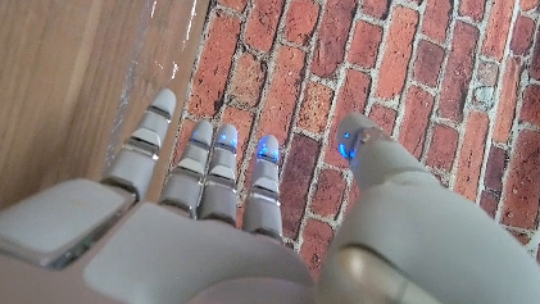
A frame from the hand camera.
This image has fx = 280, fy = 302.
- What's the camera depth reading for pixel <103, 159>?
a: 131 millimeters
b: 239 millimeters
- b: 239 millimeters
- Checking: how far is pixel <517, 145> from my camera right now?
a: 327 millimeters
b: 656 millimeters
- b: 656 millimeters
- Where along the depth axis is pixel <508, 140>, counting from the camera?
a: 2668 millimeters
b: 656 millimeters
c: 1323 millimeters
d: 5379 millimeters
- b: 656 millimeters
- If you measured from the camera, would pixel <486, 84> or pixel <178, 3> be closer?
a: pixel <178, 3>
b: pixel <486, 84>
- a: pixel <178, 3>
